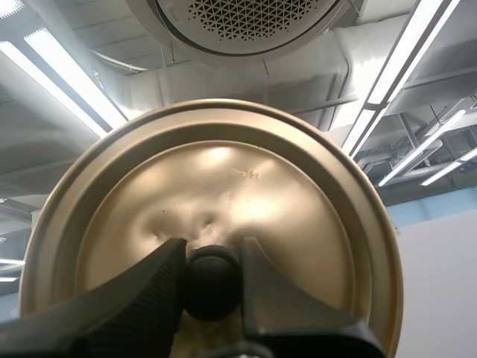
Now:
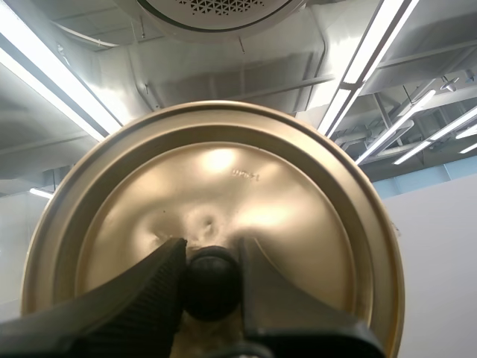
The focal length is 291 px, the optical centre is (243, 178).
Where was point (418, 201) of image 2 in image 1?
[451, 228]
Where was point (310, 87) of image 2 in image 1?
[333, 108]
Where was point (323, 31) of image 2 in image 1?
[346, 53]
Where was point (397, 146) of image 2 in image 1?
[425, 167]
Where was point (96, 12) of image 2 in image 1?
[129, 39]
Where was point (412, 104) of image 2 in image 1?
[440, 123]
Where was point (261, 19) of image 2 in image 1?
[285, 43]
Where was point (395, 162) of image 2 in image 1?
[423, 183]
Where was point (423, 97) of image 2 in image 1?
[452, 117]
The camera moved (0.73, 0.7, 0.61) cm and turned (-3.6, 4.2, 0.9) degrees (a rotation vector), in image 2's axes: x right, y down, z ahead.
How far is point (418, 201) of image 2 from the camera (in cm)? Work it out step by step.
In image 1: (451, 228)
Lens distortion: small
Without the rotation = (451, 228) rotated by (3.6, -4.2, -0.9) degrees = (419, 205)
Shift in y = 205 - 201 = 4 px, too small to triangulate
Depth ≈ 62.3 cm
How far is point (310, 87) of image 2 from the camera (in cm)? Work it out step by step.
In image 1: (333, 108)
Lens distortion: small
Without the rotation = (333, 108) rotated by (3.6, -4.2, -0.9) degrees = (310, 89)
Shift in y = 89 - 87 = 2 px, too small to triangulate
Depth ≈ 249.5 cm
